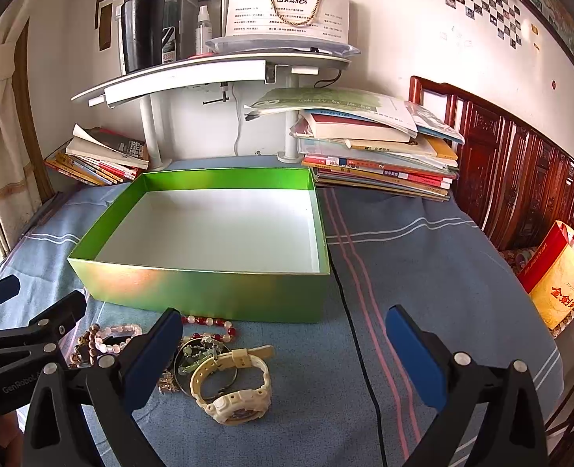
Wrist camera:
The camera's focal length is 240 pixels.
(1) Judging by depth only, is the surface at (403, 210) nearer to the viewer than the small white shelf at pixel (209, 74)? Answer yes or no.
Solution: No
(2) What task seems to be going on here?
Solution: The gripper seems to be about to handle the jewelry on the table, perhaps to put it into the box.
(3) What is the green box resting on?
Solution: The green box is resting on a table covered with a dark blue cloth.
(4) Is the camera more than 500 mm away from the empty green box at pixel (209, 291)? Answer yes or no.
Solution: No
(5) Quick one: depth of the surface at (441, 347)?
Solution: 65 mm
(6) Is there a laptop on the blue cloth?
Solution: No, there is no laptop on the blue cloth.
